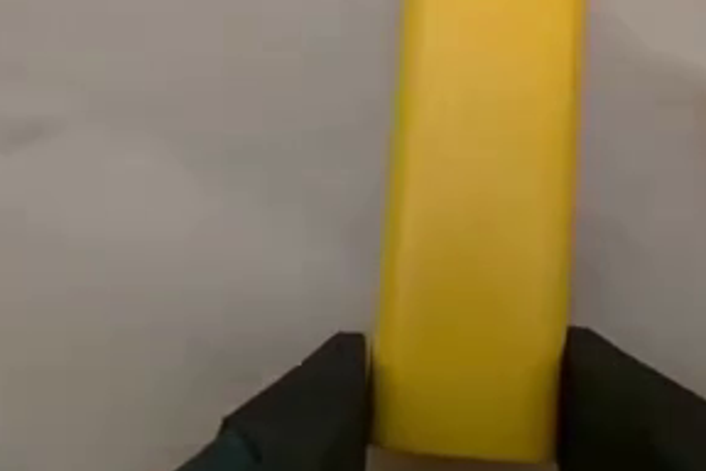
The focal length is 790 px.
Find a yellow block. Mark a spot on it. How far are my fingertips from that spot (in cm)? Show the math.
Where the fingertips would meet: at (460, 356), depth: about 10.9 cm
Yellow block: at (474, 271), depth: about 8.7 cm
Ahead = object depth - fingertip depth = 8.7 - 10.9 = -2.2 cm
Right of the fingertips: about -0.1 cm
Down from the fingertips: about -1.3 cm
Straight-line distance = sqrt(ahead^2 + right^2 + down^2) = sqrt((-2.2)^2 + (-0.1)^2 + (-1.3)^2) = 2.6 cm
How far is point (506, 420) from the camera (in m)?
0.087
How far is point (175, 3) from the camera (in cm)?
12.9
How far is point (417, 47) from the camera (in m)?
0.090
